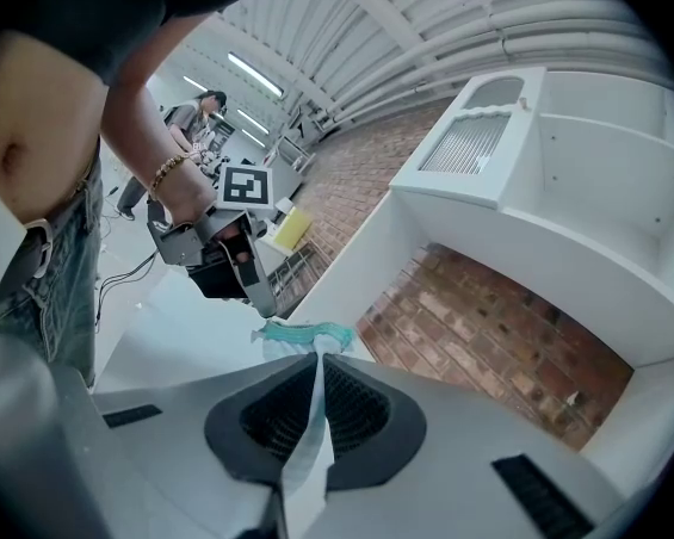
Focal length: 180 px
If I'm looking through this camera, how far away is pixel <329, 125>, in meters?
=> 2.549 m
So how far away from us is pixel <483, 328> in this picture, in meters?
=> 0.416 m
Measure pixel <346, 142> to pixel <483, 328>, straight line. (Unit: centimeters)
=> 247.4 cm
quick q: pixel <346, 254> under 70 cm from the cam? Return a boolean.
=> true
